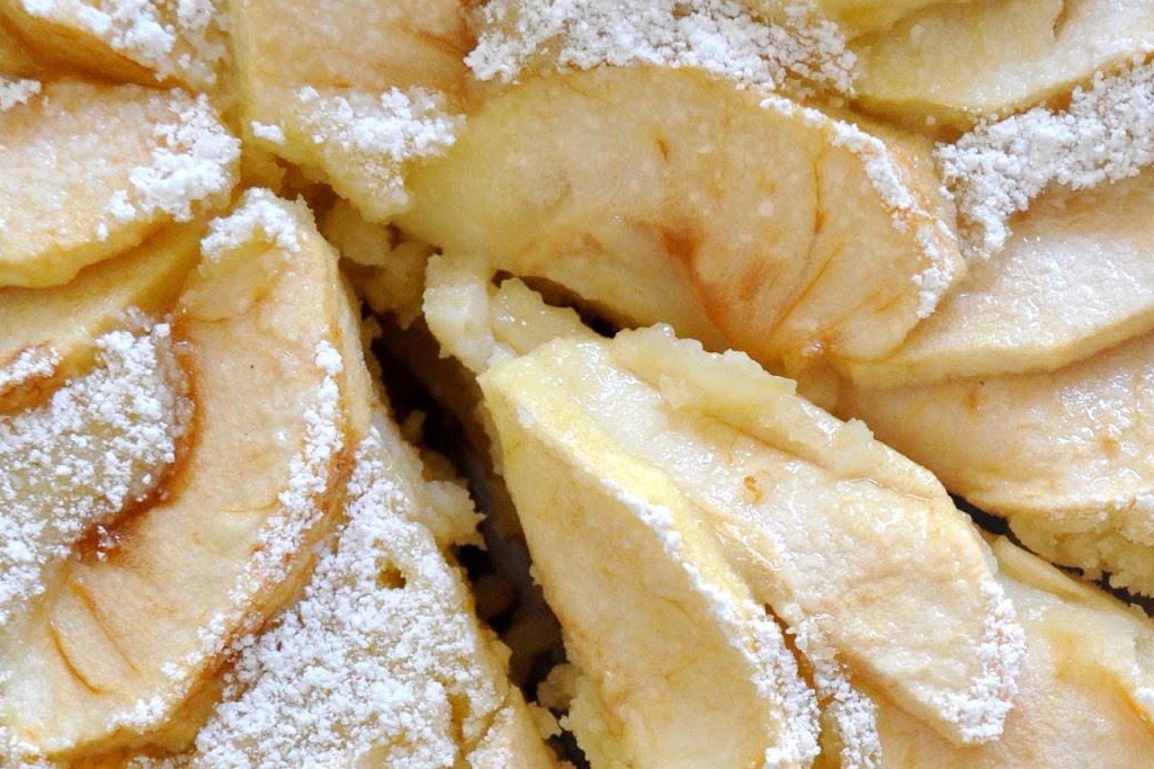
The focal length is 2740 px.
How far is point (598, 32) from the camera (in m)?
0.28
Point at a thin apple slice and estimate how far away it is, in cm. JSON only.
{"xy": [208, 508], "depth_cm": 27.4}
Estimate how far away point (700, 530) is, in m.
0.27
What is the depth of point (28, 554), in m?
0.27
